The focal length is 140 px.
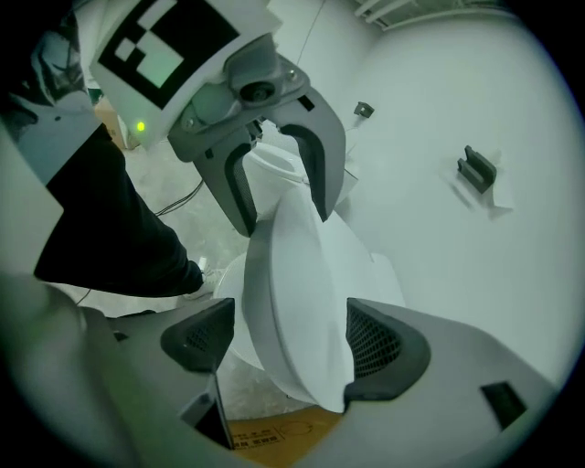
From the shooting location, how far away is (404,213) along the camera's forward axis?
60.7 cm

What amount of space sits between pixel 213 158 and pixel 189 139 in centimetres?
2.5

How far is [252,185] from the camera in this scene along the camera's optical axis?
0.854 m

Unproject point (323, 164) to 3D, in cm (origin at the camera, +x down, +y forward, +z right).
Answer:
(-6.0, 11.3, 2.9)

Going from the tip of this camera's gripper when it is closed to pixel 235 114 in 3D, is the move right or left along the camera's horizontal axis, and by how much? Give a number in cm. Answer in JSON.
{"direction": "left", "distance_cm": 3.3}

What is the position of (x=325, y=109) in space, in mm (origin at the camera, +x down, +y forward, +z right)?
(-102, 91, 29)

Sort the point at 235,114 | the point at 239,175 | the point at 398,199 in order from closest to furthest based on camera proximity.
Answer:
the point at 235,114 → the point at 239,175 → the point at 398,199

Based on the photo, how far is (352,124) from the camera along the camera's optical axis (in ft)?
3.737

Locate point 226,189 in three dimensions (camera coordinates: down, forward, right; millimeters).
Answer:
(-37, 111, -56)

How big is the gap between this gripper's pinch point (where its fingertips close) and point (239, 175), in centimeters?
11.0

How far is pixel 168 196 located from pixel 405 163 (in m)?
1.526

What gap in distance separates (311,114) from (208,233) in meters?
0.834

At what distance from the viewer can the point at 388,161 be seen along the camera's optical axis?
735 millimetres

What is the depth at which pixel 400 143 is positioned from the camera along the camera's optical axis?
0.654 m

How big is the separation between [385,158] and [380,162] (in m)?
0.040

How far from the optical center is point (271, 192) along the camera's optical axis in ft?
2.777

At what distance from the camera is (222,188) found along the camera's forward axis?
0.110 metres

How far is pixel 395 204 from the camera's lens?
26.20 inches

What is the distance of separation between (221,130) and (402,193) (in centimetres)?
87.9

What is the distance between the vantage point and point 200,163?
0.098 m

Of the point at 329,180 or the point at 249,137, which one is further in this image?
the point at 329,180

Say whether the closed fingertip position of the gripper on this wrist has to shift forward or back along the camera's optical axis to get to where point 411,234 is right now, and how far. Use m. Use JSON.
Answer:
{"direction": "forward", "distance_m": 0.445}

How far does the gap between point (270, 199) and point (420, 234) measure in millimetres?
870

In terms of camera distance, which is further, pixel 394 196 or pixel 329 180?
pixel 394 196

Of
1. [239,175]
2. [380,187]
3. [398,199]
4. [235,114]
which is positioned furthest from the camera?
[380,187]

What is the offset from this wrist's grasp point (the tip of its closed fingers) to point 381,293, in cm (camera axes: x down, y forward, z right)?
(15.8, 29.5, 31.9)

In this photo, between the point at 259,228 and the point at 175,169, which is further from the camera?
the point at 175,169
